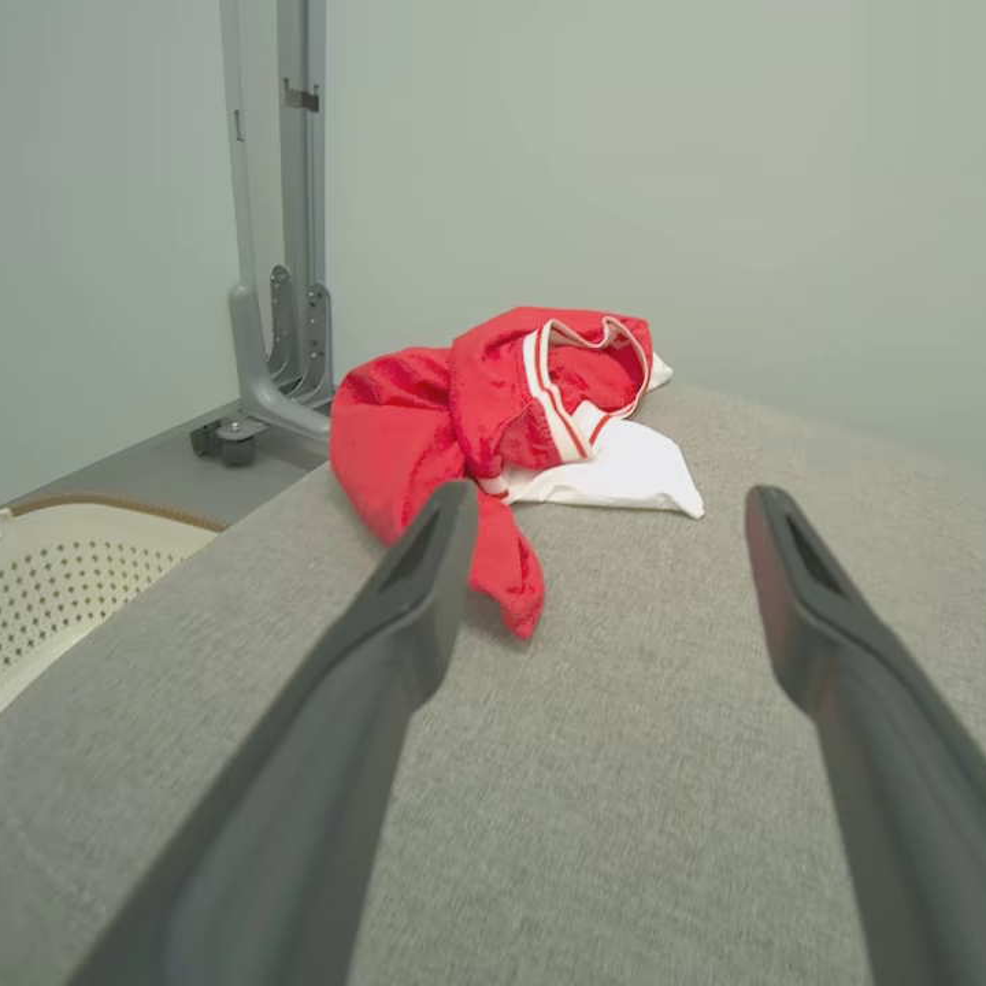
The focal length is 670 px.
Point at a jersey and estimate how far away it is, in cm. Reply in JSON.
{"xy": [422, 412], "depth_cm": 35.4}
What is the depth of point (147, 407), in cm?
84.4
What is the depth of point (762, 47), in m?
0.70
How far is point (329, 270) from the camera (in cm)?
101.2
